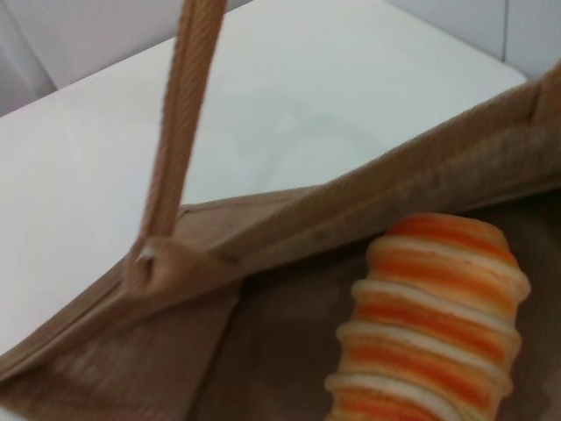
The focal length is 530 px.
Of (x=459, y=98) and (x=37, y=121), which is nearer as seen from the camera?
(x=459, y=98)

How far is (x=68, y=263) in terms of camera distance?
1.464ft

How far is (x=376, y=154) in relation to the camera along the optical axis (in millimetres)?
452

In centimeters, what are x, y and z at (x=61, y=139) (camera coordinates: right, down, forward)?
(-25.2, -8.1, 60.0)

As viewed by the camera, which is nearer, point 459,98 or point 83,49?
point 459,98

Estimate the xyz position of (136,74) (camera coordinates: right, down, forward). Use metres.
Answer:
(-0.189, -0.173, 0.673)

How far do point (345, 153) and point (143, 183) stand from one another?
0.631 feet

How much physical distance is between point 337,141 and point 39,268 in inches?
10.98

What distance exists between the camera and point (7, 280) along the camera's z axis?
1.472 feet

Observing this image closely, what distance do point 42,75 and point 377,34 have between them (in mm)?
426

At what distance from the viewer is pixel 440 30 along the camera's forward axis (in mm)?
566

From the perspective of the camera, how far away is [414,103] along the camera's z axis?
1.605ft

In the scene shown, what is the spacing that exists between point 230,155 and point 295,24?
248mm

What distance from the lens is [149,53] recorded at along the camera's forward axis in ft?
2.319

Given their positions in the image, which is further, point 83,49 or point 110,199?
point 83,49

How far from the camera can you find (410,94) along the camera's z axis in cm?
50.0

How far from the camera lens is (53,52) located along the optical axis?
0.679 metres
